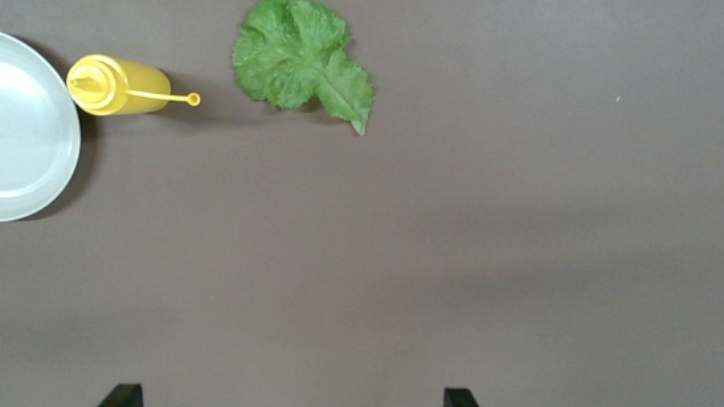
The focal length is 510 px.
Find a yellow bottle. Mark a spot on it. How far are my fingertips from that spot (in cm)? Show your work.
Where the fingertips would meet: at (297, 399), depth ≈ 16.4 cm
Yellow bottle: at (106, 85), depth ≈ 39.7 cm
Ahead = object depth - fingertip depth = 39.7 - 16.4 = 23.3 cm
Right of the fingertips ≈ -16.4 cm
Down from the fingertips ≈ -15.9 cm
Straight-line distance = sqrt(ahead^2 + right^2 + down^2) = sqrt(23.3^2 + (-16.4)^2 + (-15.9)^2) = 32.6 cm
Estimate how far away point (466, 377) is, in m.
0.64
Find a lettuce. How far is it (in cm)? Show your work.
Pixel: (291, 61)
Opposite edges: (238, 35), (368, 77)
Size in pixels = sqrt((368 - 238)^2 + (77 - 35)^2) = 137 px
Physical size ≈ 14.2 cm
Depth = focal length * physical size / size in pixels = 510 * 14.2 / 137 = 52.9 cm
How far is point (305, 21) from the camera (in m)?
0.51
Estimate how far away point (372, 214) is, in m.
0.58
